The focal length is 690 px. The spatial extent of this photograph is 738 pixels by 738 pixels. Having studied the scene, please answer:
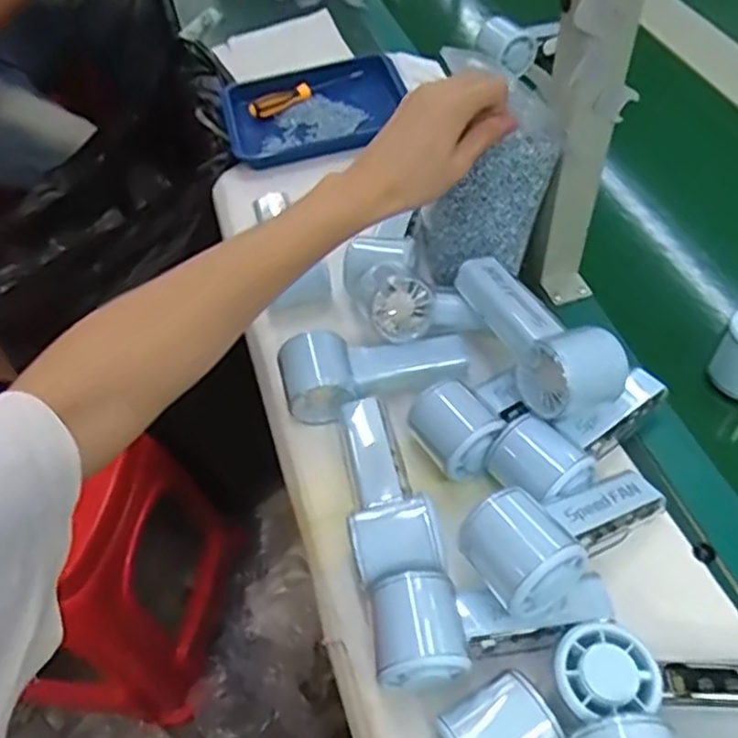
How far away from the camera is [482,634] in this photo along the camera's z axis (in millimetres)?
424

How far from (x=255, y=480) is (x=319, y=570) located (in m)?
0.654

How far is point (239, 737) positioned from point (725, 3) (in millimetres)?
1370

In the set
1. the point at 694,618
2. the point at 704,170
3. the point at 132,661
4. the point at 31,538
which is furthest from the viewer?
the point at 132,661

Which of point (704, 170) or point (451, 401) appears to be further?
point (704, 170)

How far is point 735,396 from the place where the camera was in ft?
1.809

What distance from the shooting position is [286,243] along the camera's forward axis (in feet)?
1.442

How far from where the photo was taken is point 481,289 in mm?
541

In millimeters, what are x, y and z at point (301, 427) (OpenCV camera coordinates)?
(-55, 48, 564)

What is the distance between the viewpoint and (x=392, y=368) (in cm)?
56.3

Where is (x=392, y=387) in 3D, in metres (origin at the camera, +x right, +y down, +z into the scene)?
(0.019, 0.015, 0.559)

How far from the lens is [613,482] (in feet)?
1.564

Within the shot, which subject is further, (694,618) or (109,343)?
(694,618)

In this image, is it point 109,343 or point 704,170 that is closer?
point 109,343

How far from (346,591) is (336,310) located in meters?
0.263

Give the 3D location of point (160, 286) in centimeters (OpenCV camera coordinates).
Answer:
(-12.0, -4.8, 39.7)

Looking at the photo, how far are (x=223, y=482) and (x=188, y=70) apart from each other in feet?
2.008

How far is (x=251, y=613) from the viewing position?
1.170 metres

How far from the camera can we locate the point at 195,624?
1.075 m

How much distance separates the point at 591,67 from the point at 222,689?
0.972 m

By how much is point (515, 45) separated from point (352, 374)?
482 millimetres

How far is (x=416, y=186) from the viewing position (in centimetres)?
47.0

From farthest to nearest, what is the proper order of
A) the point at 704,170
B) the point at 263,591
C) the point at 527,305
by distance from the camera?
the point at 263,591, the point at 704,170, the point at 527,305
